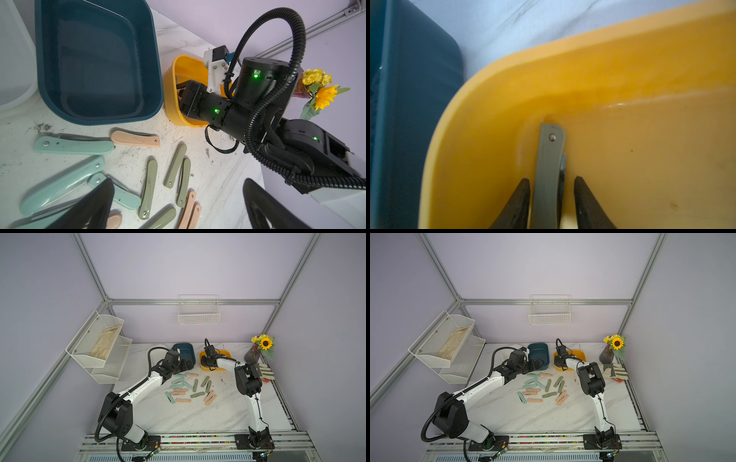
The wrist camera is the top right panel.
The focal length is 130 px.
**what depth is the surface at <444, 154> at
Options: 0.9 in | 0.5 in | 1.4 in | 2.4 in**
2.4 in

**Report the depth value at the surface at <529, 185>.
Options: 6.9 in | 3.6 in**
3.6 in

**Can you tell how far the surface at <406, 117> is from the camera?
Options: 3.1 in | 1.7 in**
3.1 in

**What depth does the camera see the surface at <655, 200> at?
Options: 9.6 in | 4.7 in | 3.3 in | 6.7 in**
3.3 in

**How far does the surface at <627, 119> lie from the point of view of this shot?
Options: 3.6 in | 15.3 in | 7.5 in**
3.6 in

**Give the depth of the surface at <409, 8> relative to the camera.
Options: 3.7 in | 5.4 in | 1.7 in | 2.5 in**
3.7 in

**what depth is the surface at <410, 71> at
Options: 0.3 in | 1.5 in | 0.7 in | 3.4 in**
3.4 in

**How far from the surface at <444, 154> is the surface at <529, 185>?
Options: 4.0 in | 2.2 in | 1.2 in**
2.2 in

